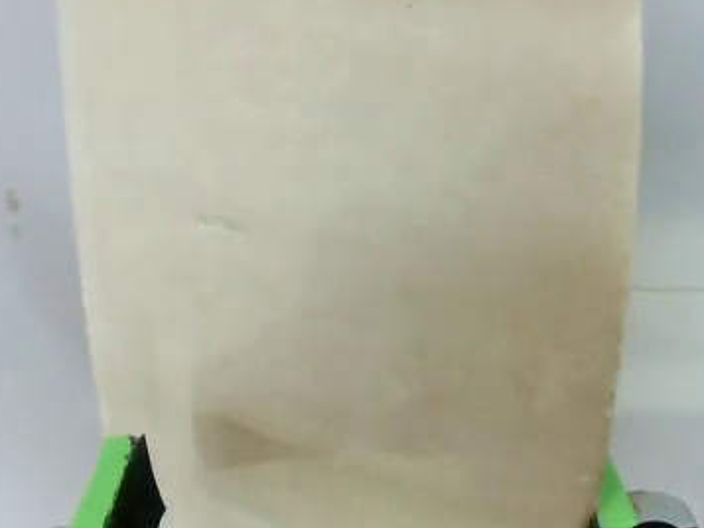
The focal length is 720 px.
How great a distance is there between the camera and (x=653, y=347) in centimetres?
24.5

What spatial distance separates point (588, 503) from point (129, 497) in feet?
0.284

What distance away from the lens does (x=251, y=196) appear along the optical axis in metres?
0.127

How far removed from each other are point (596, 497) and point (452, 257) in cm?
5.1

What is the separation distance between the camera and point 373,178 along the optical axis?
117mm

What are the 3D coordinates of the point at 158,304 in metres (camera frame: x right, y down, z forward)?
(-0.040, 0.009, 0.144)

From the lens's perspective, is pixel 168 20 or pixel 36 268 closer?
pixel 168 20

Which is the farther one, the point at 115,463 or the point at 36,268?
the point at 36,268

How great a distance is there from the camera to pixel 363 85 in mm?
114

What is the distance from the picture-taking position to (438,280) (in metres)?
0.117

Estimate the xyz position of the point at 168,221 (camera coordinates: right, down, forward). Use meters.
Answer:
(-0.036, -0.008, 0.137)

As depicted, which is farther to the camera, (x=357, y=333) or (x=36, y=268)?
(x=36, y=268)

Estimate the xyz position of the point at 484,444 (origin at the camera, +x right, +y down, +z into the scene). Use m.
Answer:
(0.024, 0.032, 0.123)

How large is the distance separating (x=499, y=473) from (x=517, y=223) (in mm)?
46

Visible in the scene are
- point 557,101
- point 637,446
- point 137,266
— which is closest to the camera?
point 557,101

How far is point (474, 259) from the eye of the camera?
0.114 metres

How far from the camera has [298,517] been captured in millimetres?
147

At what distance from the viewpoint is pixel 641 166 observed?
227 mm

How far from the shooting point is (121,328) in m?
0.151

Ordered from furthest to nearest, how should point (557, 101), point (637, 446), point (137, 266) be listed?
point (637, 446) > point (137, 266) > point (557, 101)

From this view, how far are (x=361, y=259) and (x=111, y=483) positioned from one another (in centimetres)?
6.5
